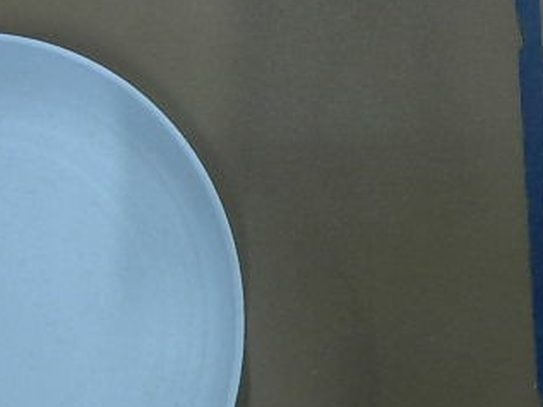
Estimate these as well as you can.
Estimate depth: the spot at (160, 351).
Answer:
roughly 0.313 metres
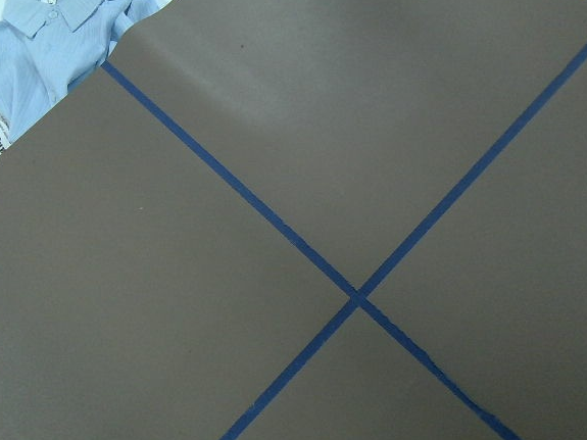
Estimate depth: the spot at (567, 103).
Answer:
roughly 0.459 metres
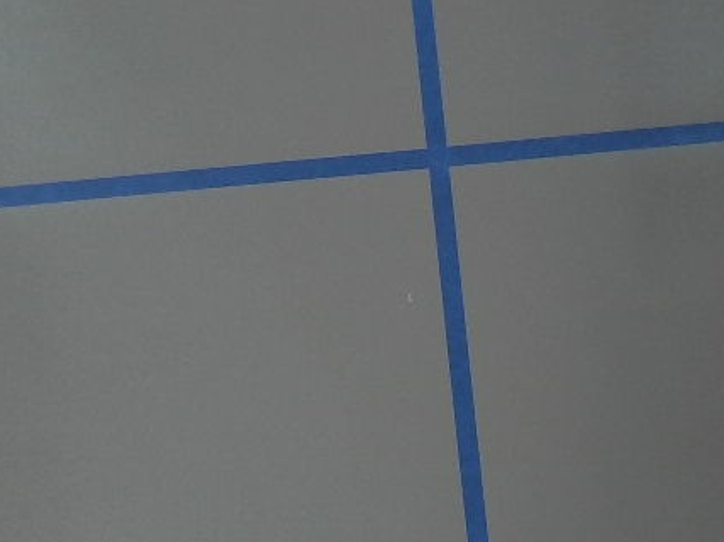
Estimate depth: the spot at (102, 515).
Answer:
roughly 0.372 metres
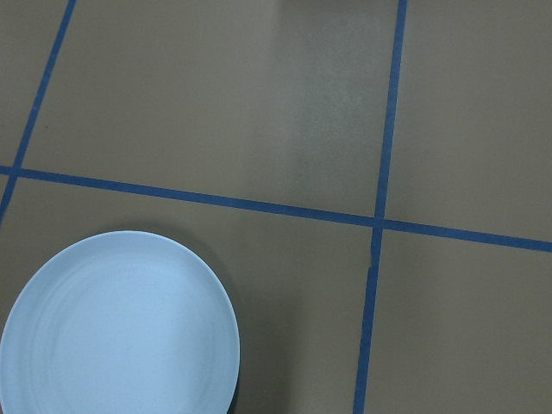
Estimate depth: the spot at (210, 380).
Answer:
roughly 0.379 metres
